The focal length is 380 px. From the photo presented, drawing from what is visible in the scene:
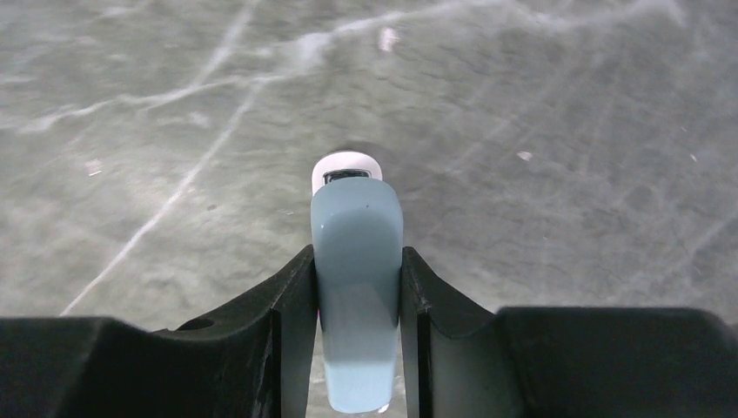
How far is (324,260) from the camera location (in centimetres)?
11.8

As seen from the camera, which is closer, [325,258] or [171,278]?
[325,258]

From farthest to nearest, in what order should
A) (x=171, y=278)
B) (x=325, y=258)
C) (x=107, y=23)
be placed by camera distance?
(x=171, y=278) → (x=107, y=23) → (x=325, y=258)

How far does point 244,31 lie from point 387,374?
14.6cm

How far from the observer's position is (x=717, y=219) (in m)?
0.176

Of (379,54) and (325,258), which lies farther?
(379,54)

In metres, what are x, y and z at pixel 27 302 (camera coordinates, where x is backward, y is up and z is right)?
(-0.187, -0.048, -0.175)

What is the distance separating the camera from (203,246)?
17.9 centimetres

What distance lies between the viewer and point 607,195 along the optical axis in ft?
0.565

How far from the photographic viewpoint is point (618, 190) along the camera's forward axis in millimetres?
171

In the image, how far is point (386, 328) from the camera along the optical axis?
133mm

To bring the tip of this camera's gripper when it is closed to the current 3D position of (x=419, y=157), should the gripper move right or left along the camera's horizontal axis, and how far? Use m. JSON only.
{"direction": "right", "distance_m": 0.025}

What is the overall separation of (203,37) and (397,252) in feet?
0.383

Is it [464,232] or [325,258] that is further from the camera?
[464,232]

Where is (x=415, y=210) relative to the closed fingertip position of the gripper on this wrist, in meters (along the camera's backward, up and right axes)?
(-0.024, 0.017, 0.024)

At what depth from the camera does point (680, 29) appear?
5.93 inches

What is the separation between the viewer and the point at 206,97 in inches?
6.22

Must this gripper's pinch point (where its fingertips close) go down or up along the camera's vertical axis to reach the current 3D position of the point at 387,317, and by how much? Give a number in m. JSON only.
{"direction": "down", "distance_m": 0.019}

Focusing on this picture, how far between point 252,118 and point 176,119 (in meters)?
0.033

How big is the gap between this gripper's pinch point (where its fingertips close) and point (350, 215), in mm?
42

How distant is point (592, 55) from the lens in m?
0.153

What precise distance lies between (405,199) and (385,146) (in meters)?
0.026

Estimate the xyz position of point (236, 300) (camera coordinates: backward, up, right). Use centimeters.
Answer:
(-9.0, -2.2, -3.3)

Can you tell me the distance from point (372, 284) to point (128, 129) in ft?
0.417

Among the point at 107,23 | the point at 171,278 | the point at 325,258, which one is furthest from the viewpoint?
the point at 171,278

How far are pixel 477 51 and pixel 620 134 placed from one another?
0.073 m

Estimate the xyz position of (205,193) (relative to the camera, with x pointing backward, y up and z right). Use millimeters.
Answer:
(-171, 6, -77)
